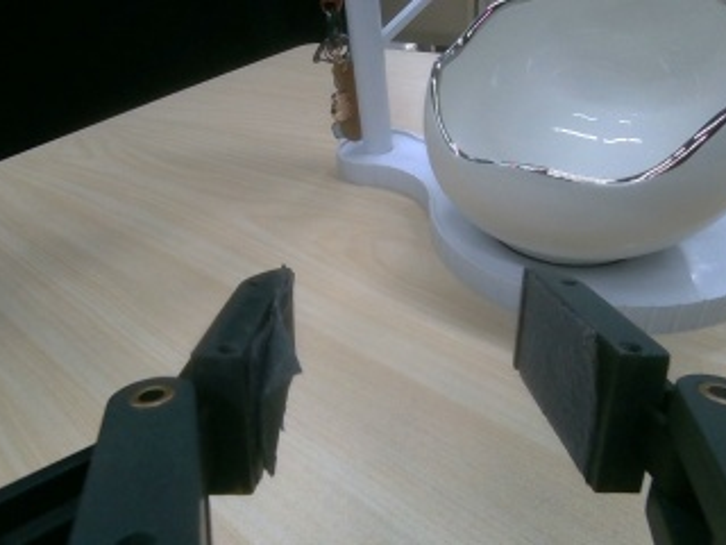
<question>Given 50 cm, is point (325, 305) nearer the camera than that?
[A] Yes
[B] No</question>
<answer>[A]</answer>
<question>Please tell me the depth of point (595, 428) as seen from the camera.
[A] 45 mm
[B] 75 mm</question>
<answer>[B]</answer>
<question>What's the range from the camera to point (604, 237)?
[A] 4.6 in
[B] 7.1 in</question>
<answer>[B]</answer>
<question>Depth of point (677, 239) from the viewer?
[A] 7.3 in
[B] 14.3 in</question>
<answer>[A]</answer>
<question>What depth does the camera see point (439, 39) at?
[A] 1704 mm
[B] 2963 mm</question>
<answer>[A]</answer>
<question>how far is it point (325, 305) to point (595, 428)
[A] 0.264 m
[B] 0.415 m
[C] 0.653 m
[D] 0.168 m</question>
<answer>[D]</answer>
